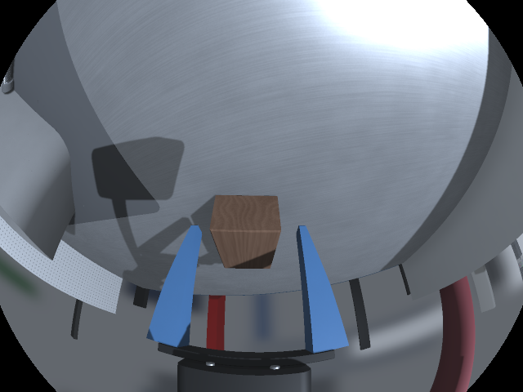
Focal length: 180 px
Distance (the spot at (227, 250), the block @ (246, 230)) = 0.04 m
greater camera distance (the block @ (246, 230), the spot at (290, 90)) = the block @ (246, 230)
further back: the spot at (187, 201) or the spot at (206, 121) = the spot at (187, 201)
camera-to-spot at (227, 250) distance = 0.14 m
